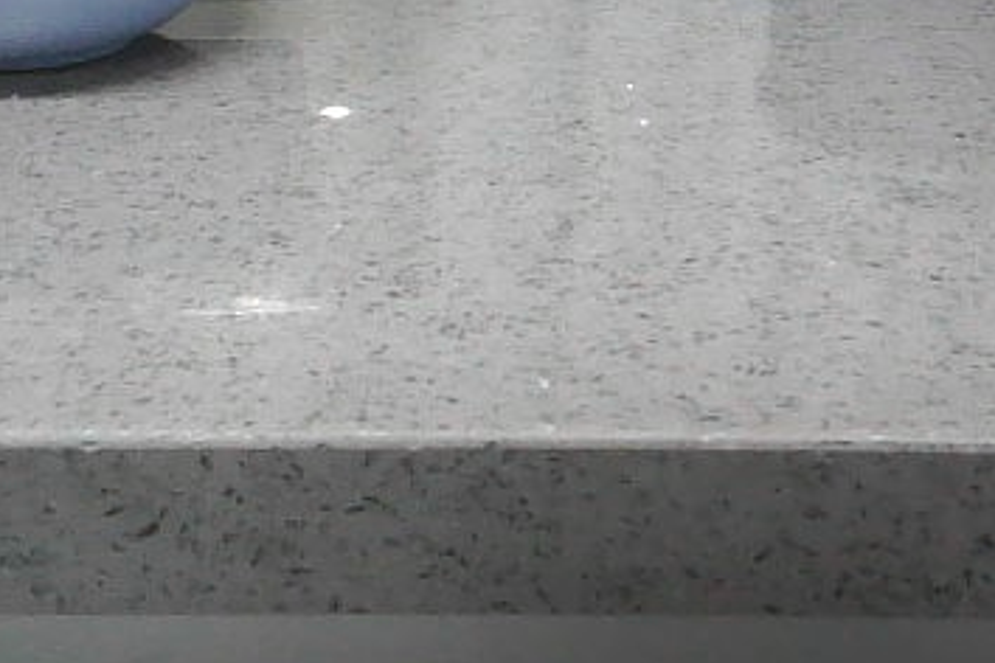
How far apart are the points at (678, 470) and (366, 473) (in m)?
0.055
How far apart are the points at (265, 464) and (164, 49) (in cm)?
23.1
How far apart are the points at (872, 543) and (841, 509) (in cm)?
1.0
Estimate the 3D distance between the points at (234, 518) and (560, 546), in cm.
5.9
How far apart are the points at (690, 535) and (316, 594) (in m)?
0.070
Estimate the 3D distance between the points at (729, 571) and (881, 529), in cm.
2.9
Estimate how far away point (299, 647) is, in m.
0.286
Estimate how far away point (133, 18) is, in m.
0.407
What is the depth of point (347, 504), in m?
0.248
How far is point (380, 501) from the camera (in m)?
0.248
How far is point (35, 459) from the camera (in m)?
0.245
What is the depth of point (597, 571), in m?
0.255
